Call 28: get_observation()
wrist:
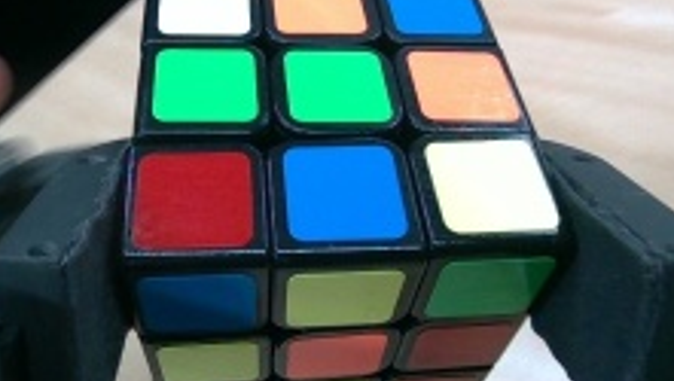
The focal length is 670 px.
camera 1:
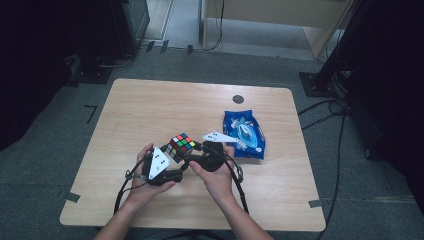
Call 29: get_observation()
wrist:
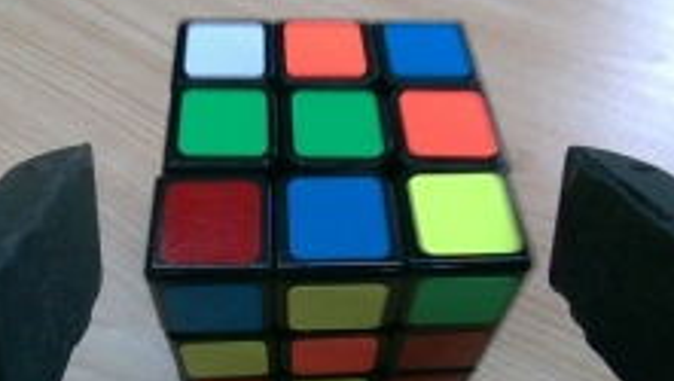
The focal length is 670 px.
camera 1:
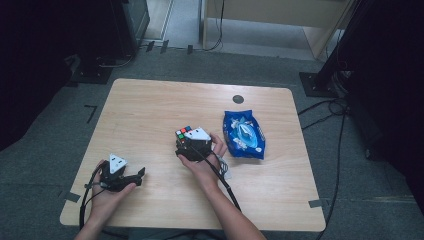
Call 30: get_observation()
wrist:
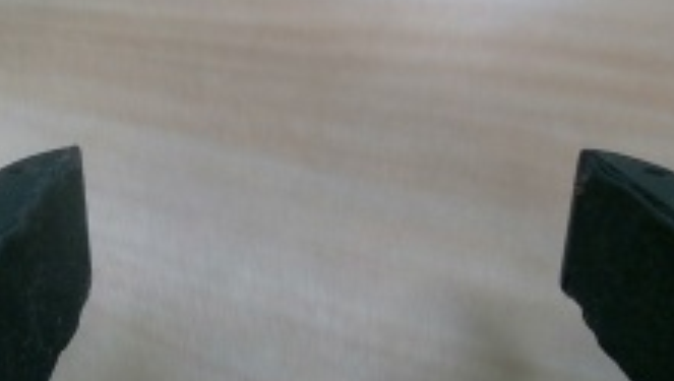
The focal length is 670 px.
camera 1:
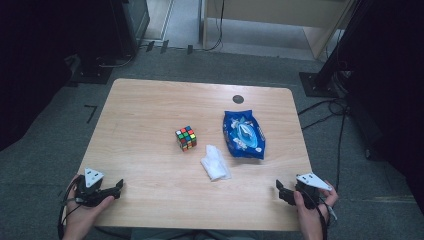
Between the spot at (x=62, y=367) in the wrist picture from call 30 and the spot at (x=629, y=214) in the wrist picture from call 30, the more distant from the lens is the spot at (x=62, y=367) in the wrist picture from call 30.
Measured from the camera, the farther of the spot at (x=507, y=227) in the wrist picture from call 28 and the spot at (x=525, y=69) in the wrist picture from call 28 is the spot at (x=525, y=69) in the wrist picture from call 28.
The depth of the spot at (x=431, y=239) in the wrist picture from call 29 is 9.9 centimetres.
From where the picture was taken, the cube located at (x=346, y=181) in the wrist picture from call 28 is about 8.7 centimetres away.
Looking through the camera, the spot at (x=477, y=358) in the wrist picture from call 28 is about 11.0 centimetres away.
